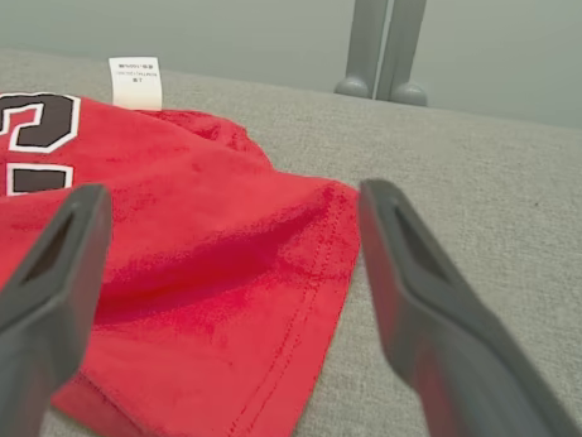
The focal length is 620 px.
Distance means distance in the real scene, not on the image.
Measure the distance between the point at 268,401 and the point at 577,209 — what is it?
0.211 m

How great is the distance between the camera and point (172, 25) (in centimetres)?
73.4

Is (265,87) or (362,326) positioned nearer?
(362,326)

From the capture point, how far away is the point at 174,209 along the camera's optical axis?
25.3cm

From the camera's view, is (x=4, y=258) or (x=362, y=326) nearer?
(x=4, y=258)

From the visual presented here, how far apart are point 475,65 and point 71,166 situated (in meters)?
0.558

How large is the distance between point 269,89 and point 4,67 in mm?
201

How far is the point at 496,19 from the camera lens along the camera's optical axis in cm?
67.8

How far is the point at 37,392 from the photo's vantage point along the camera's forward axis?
7.7cm

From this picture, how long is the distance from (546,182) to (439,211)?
0.256ft

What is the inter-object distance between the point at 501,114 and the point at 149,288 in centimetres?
60.5

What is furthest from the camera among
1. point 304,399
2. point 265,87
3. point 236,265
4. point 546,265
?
point 265,87

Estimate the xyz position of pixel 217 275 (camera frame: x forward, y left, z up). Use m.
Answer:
(0.262, 0.031, -0.024)

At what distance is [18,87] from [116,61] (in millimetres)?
136

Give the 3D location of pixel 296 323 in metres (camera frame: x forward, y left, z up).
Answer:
(0.260, -0.001, -0.042)

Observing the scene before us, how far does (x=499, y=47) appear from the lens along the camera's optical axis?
2.285 feet

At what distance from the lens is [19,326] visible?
7.7cm

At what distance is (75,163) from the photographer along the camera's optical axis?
0.272m

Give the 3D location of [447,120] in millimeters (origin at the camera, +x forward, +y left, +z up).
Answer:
(426, -103, 66)

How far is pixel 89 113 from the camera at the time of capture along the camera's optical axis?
285 mm

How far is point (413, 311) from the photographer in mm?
87

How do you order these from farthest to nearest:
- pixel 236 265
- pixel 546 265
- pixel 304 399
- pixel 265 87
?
pixel 265 87 → pixel 546 265 → pixel 236 265 → pixel 304 399
